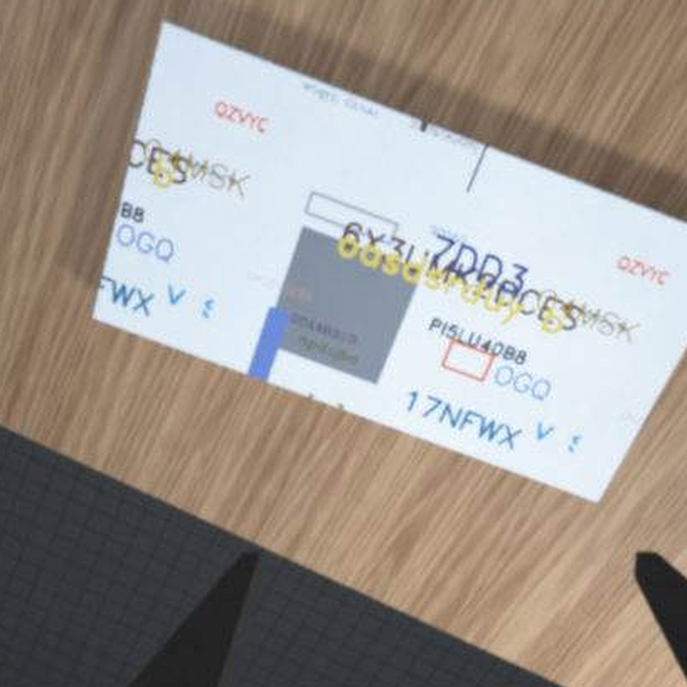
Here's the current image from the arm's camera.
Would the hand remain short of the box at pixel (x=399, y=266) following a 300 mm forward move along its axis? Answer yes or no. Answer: no
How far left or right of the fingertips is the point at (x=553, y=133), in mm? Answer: 61 mm to the right
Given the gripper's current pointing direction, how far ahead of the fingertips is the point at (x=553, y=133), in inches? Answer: 7.4 in
